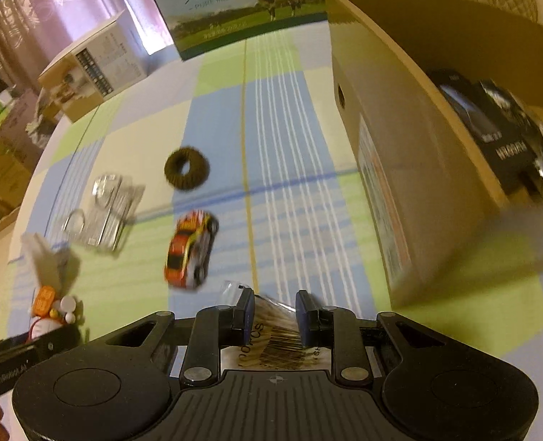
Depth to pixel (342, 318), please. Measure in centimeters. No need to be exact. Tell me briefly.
Along the camera's viewing axis, pixel (342, 318) is 8cm out.
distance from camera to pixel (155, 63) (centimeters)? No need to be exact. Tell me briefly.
From where the picture was taken, pixel (155, 63) is about 40cm away.
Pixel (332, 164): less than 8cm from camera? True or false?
False
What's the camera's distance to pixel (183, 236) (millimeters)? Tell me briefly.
Measured from the camera, pixel (183, 236) is 184mm away.
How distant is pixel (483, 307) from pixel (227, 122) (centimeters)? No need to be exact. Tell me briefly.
The segment joining pixel (227, 122) and pixel (483, 307) has a length of 27cm.
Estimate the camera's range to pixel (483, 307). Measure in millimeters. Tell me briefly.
Pixel (483, 307) appears at a camera distance of 126mm.
